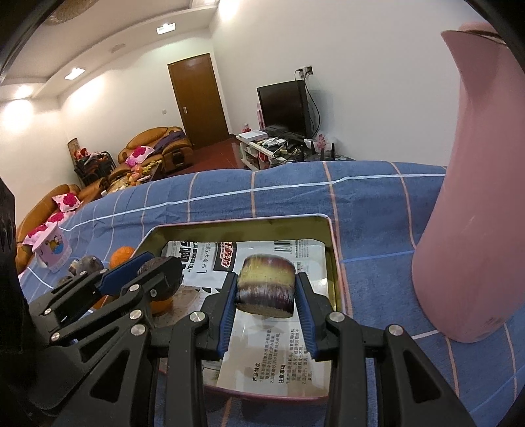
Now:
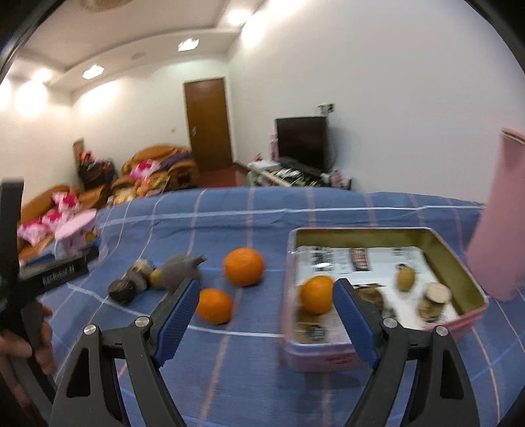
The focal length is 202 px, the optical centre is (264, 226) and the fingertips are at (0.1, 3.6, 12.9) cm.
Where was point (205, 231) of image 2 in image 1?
[120, 229]
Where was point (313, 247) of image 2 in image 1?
[181, 242]
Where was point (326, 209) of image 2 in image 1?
[202, 197]
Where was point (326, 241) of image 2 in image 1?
[200, 235]
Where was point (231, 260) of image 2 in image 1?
[114, 258]
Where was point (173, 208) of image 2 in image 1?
[103, 210]
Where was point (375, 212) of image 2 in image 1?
[259, 193]
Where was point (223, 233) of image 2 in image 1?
[129, 229]
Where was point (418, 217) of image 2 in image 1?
[328, 195]
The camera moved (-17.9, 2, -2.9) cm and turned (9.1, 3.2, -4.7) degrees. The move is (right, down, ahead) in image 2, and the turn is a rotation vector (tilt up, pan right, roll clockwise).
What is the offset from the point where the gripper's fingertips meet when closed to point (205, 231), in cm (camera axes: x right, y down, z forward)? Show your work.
Same point in image 1: (120, 229)
Lens distortion: too large to triangulate
Estimated depth: about 29.6 cm
Right of the camera: about -9.0 cm
Down from the camera: about 0.8 cm
From the fingertips = (right, down, depth) - fingertips = (-9.0, 0.8, 29.6) - (0.1, 3.6, 12.9) = (-9.1, -2.8, 16.7) cm
Between the fingers? no
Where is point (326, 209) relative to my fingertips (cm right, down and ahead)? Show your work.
Same point in image 1: (202, 197)
Lens distortion: small
With the camera's turn undone = (202, 197) rotated by (-9.1, -3.2, 4.7) degrees = (192, 224)
Shift in x = 192 - 326 = -134 px
Pixels from centre = 192 - 264 = -72 px
Depth = (focal length * move right - pixels from centre * move ahead) / shift = (202 * (-17.9) - (-72) * (-2.9)) / (-134) = (-3615.8 - 208.8) / (-134) = -3824.6 / (-134) = 28.5 cm
Right of the camera: about 9.1 cm
Down from the camera: about -2.5 cm
From the fingertips = (right, down, depth) - fingertips = (9.1, -2.5, 28.5) - (0.1, 3.6, 12.9) = (9.0, -6.1, 15.6) cm
Between the fingers? no
